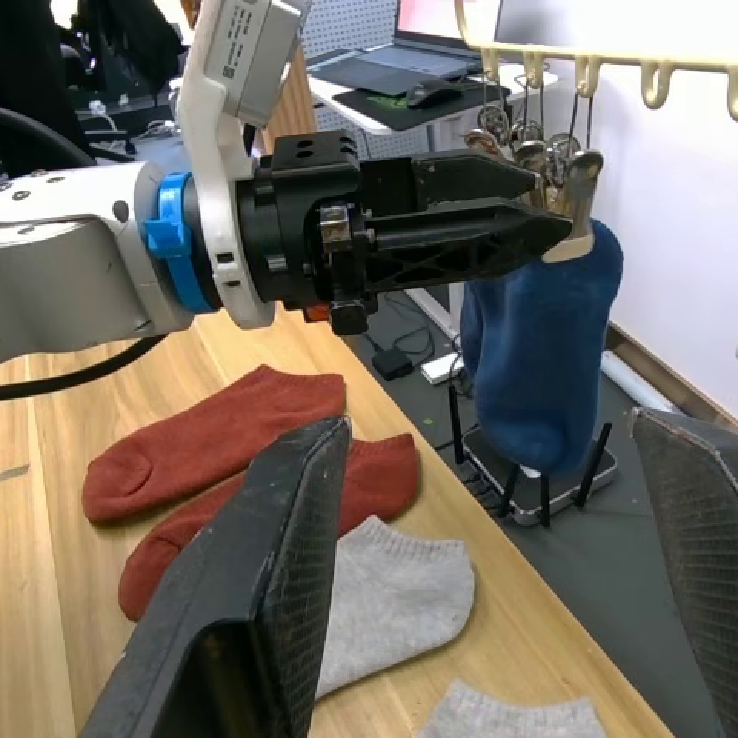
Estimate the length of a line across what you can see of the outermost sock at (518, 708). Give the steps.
Real size ≈ 7.6 cm
Edge pixels: (435, 708), (592, 708)
Size in pixels = 592 - 435 = 157 px
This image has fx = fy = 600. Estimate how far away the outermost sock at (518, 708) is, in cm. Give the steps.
Distance = focal length * real size / size in pixels = 600 * 7.6 / 157 = 29.0 cm
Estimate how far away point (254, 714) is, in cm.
6.2
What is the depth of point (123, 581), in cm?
35.4
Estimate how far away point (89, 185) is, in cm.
20.1
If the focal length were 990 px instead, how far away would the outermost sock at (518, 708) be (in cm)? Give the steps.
Distance = focal length * real size / size in pixels = 990 * 7.6 / 157 = 47.9 cm
